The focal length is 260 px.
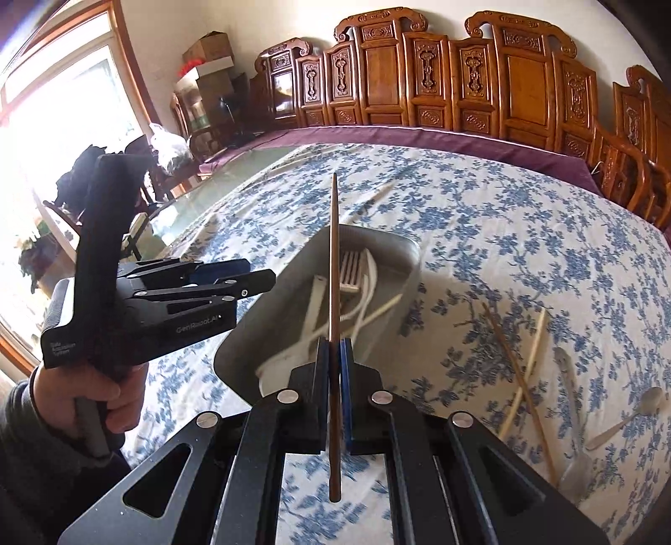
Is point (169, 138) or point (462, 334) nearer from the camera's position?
point (462, 334)

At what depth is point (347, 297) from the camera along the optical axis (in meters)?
0.284

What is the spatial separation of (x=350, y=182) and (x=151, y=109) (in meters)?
2.033

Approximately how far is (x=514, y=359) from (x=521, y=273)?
117mm

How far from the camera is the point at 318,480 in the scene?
164 millimetres

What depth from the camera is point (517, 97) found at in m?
0.652

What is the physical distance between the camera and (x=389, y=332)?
0.212 m

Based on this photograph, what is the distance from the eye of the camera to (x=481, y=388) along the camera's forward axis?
18.5 centimetres

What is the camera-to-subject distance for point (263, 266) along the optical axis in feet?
1.173

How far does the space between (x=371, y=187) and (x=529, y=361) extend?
14.95 inches

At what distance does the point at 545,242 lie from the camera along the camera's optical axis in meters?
0.271

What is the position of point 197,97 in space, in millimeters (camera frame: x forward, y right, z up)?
(1286, -971, 1323)

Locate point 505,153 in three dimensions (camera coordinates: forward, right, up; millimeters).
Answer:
(694, 619, 467)

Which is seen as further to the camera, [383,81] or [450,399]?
[383,81]

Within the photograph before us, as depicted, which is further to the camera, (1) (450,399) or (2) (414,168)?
(2) (414,168)

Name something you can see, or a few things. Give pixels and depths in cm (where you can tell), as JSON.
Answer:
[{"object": "brown wooden chopstick", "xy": [332, 259]}, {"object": "cream chopstick", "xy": [534, 348], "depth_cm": 19.0}]

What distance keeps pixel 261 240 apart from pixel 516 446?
428mm

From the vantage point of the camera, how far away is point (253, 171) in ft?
2.172
